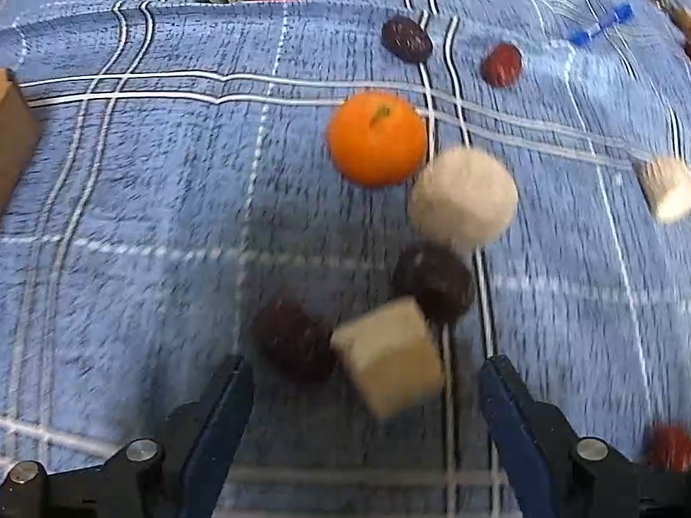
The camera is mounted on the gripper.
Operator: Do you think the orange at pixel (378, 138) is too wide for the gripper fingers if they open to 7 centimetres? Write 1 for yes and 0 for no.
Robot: 0
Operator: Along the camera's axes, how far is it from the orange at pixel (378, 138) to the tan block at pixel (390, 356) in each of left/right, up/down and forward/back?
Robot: right by 0.2 centimetres, down by 6.4 centimetres, back by 3.2 centimetres
